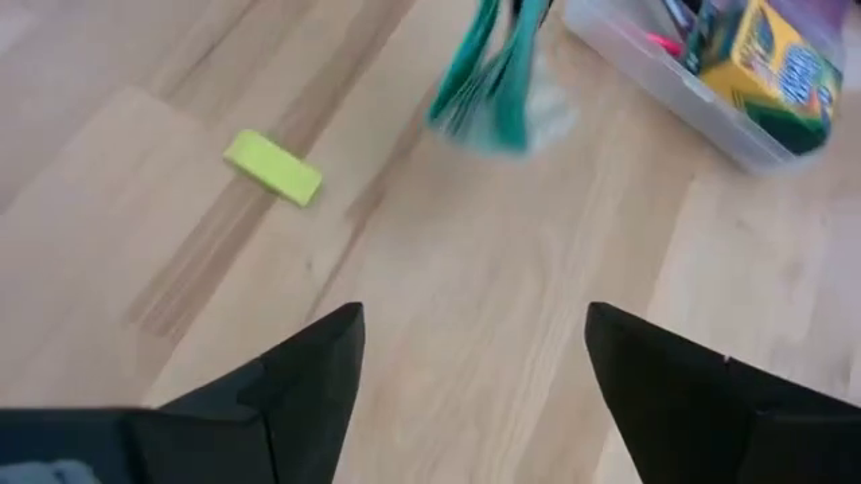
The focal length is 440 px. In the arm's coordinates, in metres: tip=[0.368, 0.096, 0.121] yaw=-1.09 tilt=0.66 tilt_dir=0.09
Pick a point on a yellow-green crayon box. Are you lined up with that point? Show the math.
Yellow-green crayon box: pixel (767, 71)
Spot straight below the gripper: (382, 334)
Error right in the image ~ 0.250 m
Error up in the image ~ 0.176 m
Image right, in the arm's axes = (cos(yaw), sin(yaw)) = (cos(-1.09), sin(-1.09)) = (0.462, -0.887)
Image up, in the arm's axes = (-sin(yaw), cos(yaw)) = (0.887, 0.462)
Move = error right * image right + error up * image up = 0.250 * (0.462, -0.887) + 0.176 * (0.887, 0.462) = (0.272, -0.140) m
New position = tip + move = (0.368, 0.096) + (0.272, -0.140) = (0.640, -0.044) m
Length of the move = sqrt(0.272**2 + (-0.140)**2) = 0.306 m
Lined up (within 0.02 m)? 0.306 >= 0.02, so no
